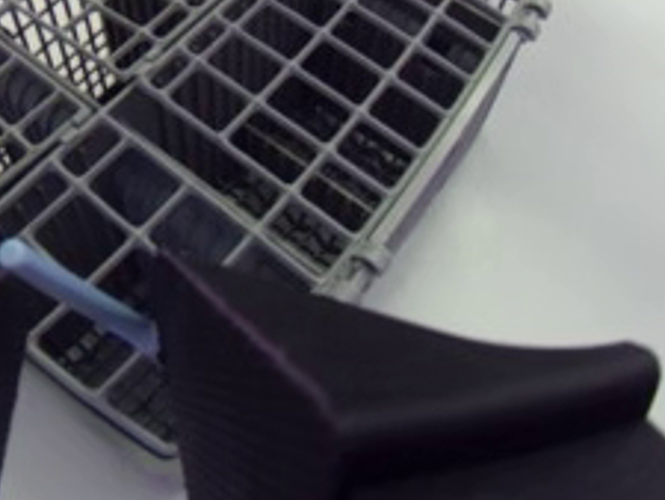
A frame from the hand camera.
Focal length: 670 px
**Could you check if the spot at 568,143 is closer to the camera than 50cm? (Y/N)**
Y

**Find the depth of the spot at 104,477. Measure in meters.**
The camera is 0.23m from the spot at 104,477.

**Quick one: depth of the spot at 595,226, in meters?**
Its depth is about 0.30m.

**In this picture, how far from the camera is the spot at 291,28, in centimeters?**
It's 18cm away.

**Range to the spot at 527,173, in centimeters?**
31cm, roughly.

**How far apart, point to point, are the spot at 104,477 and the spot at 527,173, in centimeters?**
Estimated: 22cm.

